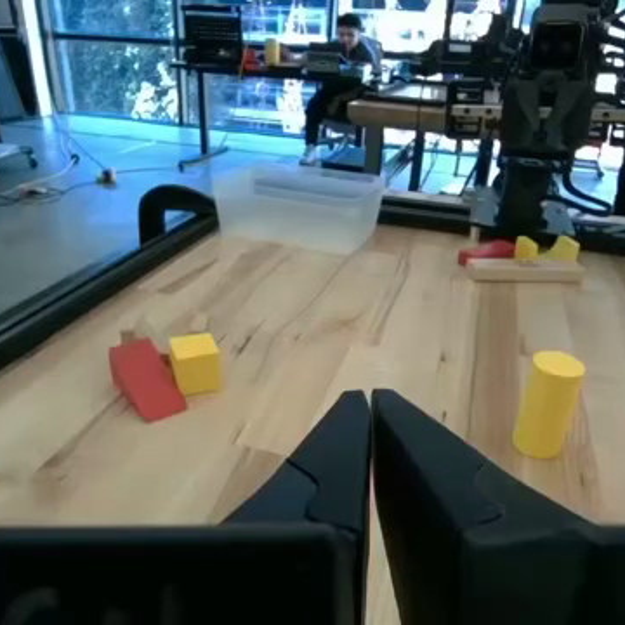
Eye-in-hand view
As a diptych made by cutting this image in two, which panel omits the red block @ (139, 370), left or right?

right

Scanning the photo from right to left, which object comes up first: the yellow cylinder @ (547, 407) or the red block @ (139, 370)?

the yellow cylinder

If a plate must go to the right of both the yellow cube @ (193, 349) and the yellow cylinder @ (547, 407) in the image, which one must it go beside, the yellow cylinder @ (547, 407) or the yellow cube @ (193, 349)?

the yellow cylinder

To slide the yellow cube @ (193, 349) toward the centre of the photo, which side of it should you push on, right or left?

left

